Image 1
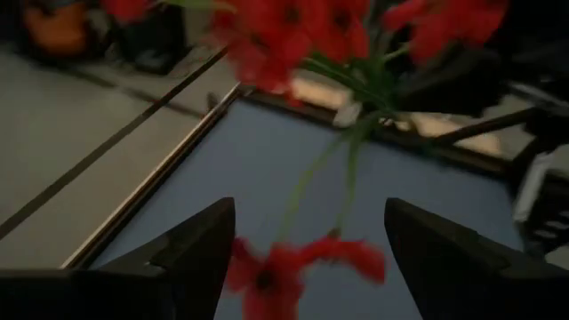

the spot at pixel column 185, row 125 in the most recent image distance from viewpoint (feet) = 7
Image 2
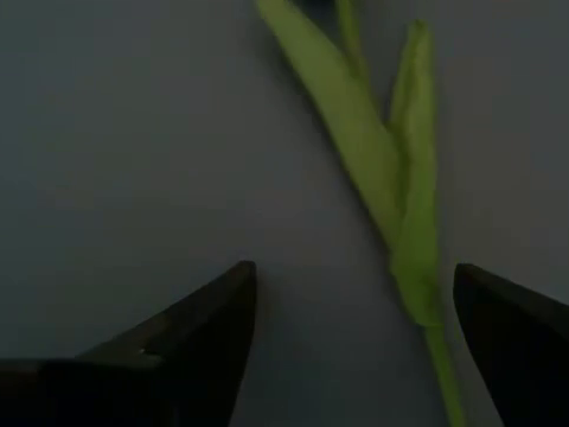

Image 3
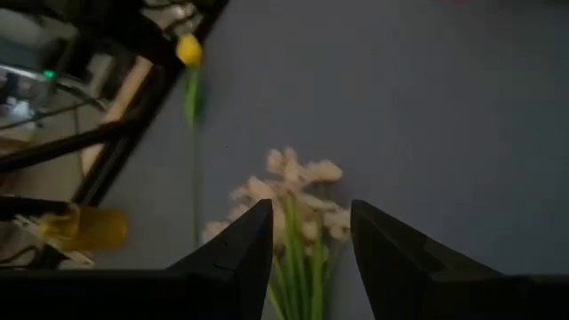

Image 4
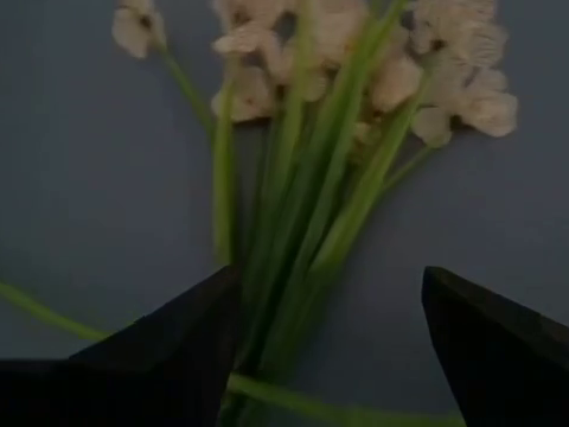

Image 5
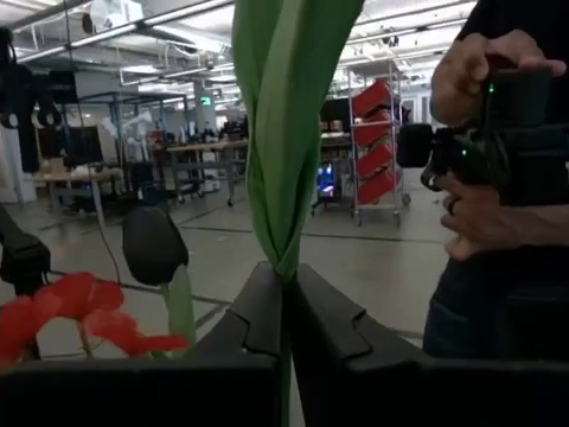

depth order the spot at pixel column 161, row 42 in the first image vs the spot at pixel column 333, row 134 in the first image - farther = spot at pixel column 161, row 42 in the first image
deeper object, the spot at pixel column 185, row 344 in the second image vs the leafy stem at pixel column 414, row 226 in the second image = leafy stem at pixel column 414, row 226 in the second image
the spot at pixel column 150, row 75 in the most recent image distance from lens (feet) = 17
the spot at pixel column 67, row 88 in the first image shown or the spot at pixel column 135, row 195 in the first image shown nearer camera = spot at pixel column 135, row 195 in the first image shown
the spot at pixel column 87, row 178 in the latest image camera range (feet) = 17
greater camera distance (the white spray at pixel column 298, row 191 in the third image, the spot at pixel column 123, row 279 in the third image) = white spray at pixel column 298, row 191 in the third image
